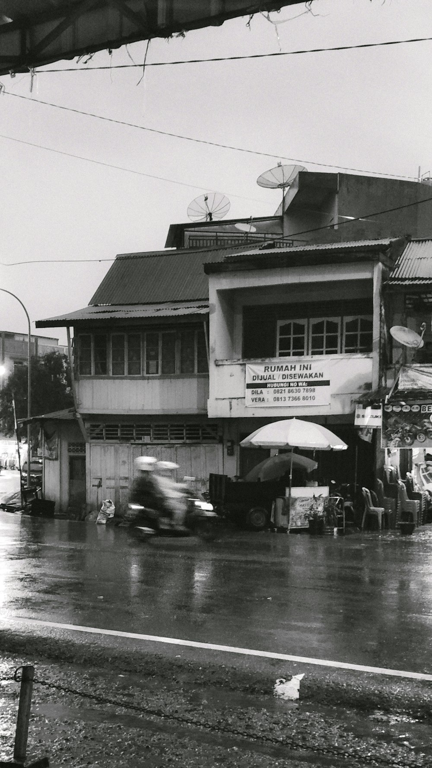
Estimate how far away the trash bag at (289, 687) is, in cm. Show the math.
Edge pixels: (274, 695), (304, 673)
Actual size ≈ 29.6 cm
Apparent size = sqrt((304 - 274)^2 + (695 - 673)^2) = 37 px
Focal length ≈ 780 px
Depth = focal length * actual size / apparent size = 780 * 29.6 / 37 = 624.0 cm
